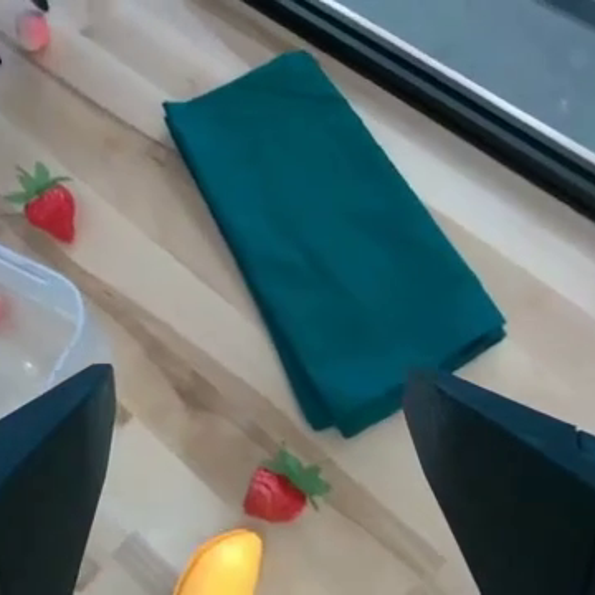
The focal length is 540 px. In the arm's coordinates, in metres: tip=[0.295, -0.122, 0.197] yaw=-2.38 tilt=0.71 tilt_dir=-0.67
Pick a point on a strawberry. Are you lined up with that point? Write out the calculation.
Strawberry: pixel (286, 485)
Going straight down, the gripper lands at: (289, 451)
Offset right in the picture ≈ -0.002 m
Offset up in the picture ≈ -0.018 m
Picture right, in the arm's axes = (cos(yaw), sin(yaw)) = (cos(-2.38), sin(-2.38)) = (-0.724, -0.690)
Picture up, in the arm's axes = (-sin(yaw), cos(yaw)) = (0.690, -0.724)
Move = offset right · picture right + offset up · picture up = -0.002 · (-0.724, -0.690) + (-0.018) · (0.690, -0.724) = (-0.011, 0.014) m
Goal = tip + move = (0.295, -0.122) + (-0.011, 0.014) = (0.284, -0.108) m
Distance to move = √((-0.011)² + 0.014²) = 0.018 m
Lined up (within 0.02 m)? 0.018 < 0.02, so yes
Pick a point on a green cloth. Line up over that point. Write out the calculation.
Green cloth: pixel (379, 311)
Going straight down, the gripper lands at: (289, 451)
Offset right in the picture ≈ 0.055 m
Offset up in the picture ≈ 0.077 m
Picture right, in the arm's axes = (cos(yaw), sin(yaw)) = (cos(-2.38), sin(-2.38)) = (-0.724, -0.690)
Picture up, in the arm's axes = (-sin(yaw), cos(yaw)) = (0.690, -0.724)
Move = offset right · picture right + offset up · picture up = 0.055 · (-0.724, -0.690) + 0.077 · (0.690, -0.724) = (0.013, -0.094) m
Goal = tip + move = (0.295, -0.122) + (0.013, -0.094) = (0.308, -0.216) m
Distance to move = √(0.013² + (-0.094)²) = 0.095 m
Already lined up (within 0.02 m)? 0.095 ≥ 0.02, so no
